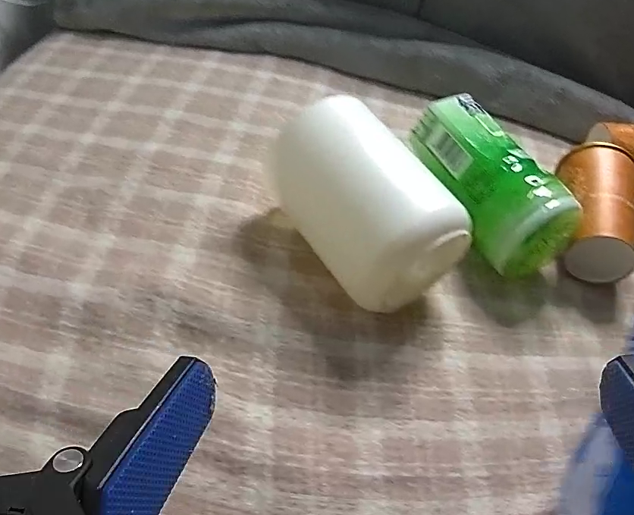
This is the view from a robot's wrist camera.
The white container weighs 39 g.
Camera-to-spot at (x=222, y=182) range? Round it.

Looks like 27 cm.

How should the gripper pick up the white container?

Gently, across its rounded sides

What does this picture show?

A white plastic container, a green container and some orange-brown cups or cans lie on a checked cloth, with blue and black gripper fingers in the foreground.

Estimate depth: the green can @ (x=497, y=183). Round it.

Somewhere near 25 cm.

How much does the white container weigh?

The white container weighs 39 g.

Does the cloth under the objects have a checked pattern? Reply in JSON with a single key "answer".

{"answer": "yes"}

